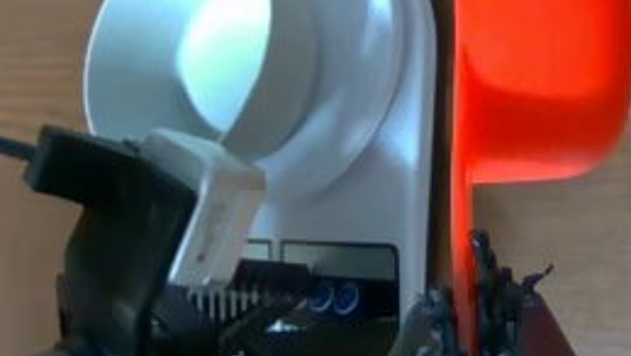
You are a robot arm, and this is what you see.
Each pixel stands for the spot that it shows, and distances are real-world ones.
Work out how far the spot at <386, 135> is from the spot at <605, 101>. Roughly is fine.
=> around 25 centimetres
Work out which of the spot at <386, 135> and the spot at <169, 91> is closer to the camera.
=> the spot at <386, 135>
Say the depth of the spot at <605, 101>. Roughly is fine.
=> around 9 centimetres
